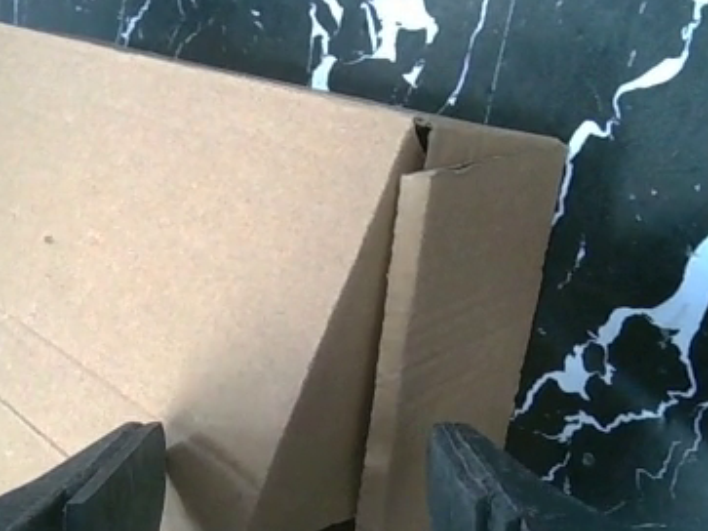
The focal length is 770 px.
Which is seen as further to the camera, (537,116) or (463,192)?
(537,116)

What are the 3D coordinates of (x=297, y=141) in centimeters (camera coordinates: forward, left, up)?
(14.7, 1.1, 2.3)

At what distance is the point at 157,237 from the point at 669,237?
0.107 m

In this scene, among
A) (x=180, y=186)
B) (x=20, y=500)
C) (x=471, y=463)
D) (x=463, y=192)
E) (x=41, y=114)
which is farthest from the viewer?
(x=41, y=114)

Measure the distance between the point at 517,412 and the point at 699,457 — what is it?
0.146 feet

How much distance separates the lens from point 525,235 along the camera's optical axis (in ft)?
0.550

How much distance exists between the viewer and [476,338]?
163 millimetres

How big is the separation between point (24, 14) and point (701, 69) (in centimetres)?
27.2

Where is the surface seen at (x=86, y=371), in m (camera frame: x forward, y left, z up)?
(0.170, 0.060, -0.024)

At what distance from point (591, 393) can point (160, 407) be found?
0.320ft

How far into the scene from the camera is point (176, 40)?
0.257m

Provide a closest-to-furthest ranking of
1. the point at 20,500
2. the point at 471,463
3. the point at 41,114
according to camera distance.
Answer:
the point at 20,500
the point at 471,463
the point at 41,114

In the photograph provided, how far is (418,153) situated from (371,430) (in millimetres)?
54

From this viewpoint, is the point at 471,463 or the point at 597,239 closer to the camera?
the point at 471,463

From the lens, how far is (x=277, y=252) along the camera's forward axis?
144 millimetres

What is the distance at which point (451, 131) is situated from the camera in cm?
14.0

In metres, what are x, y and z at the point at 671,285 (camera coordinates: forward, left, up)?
(0.161, -0.066, -0.005)

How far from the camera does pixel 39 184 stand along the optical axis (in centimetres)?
19.7

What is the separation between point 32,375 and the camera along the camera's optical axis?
18.2 centimetres

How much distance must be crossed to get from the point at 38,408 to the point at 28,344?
17 mm

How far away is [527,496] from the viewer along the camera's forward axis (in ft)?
0.319

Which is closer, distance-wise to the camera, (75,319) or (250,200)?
(250,200)

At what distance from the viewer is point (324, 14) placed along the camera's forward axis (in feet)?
0.697
